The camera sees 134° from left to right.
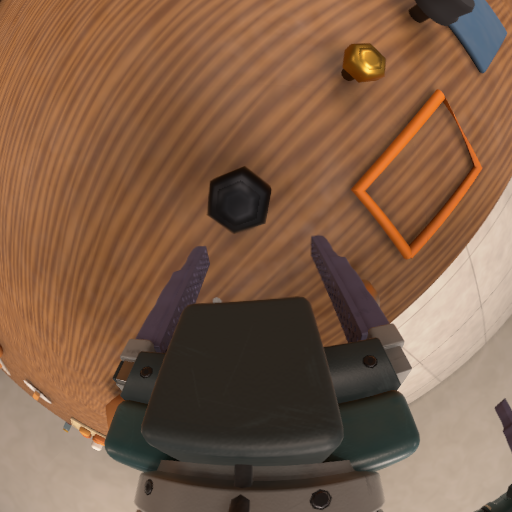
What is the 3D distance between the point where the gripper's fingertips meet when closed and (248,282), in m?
0.11

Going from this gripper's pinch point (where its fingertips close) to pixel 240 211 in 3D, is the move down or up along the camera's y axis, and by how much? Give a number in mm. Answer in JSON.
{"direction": "up", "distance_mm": 28}

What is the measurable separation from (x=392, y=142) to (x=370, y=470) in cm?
25.8

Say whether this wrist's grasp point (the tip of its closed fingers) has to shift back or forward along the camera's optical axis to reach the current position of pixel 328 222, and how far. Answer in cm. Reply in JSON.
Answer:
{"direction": "forward", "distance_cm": 6.4}

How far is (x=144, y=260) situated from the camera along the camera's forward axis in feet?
0.84

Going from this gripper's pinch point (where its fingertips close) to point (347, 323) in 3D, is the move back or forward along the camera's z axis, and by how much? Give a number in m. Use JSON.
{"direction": "back", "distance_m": 0.079}

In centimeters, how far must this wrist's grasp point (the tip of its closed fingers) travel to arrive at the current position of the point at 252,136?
11.5

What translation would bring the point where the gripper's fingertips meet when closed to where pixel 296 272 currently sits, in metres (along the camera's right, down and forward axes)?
(0.047, 0.024, 0.094)

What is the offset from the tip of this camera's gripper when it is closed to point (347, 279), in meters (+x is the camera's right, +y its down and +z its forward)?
(0.045, 0.016, -0.063)

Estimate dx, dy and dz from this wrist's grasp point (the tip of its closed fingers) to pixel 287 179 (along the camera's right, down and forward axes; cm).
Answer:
(3.0, -7.3, 4.3)

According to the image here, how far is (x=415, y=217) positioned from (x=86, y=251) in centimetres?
45.4

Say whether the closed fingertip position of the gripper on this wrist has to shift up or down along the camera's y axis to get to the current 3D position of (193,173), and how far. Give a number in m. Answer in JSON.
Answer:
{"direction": "up", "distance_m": 0.081}

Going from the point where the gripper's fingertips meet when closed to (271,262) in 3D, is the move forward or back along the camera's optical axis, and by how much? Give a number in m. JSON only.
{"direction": "forward", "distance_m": 0.088}

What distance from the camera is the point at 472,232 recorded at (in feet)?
0.75

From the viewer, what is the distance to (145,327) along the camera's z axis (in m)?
0.09

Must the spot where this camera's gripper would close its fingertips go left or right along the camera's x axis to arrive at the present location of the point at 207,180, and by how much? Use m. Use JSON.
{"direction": "left", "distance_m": 0.052}

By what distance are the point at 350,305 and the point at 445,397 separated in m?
4.22

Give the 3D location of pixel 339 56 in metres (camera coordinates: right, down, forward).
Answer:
(0.086, -0.205, 0.146)

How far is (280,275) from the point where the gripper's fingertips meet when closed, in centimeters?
10.4

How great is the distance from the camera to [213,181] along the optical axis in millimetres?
154
